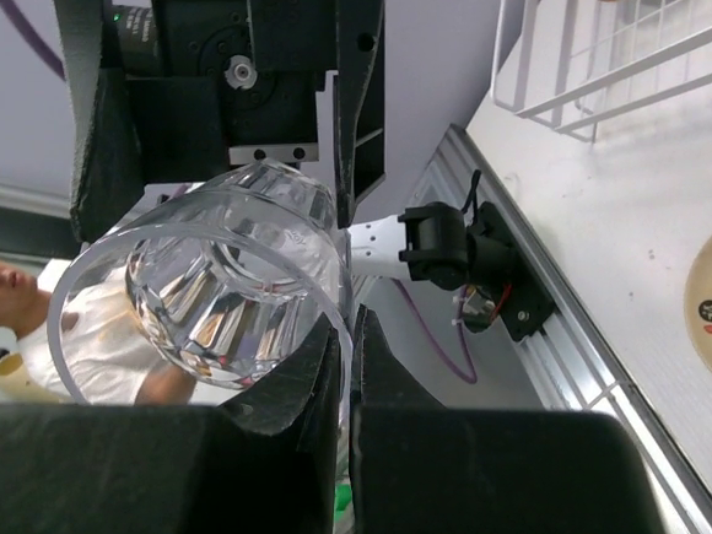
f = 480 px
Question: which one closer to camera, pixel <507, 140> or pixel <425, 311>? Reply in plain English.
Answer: Between pixel <507, 140> and pixel <425, 311>, the one more in the foreground is pixel <507, 140>.

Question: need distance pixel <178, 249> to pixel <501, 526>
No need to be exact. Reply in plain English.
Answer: The distance of pixel <178, 249> from pixel <501, 526> is about 15 centimetres.

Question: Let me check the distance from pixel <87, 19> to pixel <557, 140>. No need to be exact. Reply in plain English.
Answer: The actual distance between pixel <87, 19> and pixel <557, 140> is close to 51 centimetres.

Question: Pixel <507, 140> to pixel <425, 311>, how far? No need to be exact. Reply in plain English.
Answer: The estimated distance from pixel <425, 311> to pixel <507, 140> is 29 centimetres.

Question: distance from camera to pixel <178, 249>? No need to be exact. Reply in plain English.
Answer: The distance between the camera and pixel <178, 249> comes out to 16 centimetres.

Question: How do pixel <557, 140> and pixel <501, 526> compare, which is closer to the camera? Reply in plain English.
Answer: The nearer to the camera, of pixel <557, 140> and pixel <501, 526>, is pixel <501, 526>.

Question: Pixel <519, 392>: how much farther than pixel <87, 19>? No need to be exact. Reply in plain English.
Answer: The depth gap between pixel <87, 19> and the farther pixel <519, 392> is 36 centimetres.

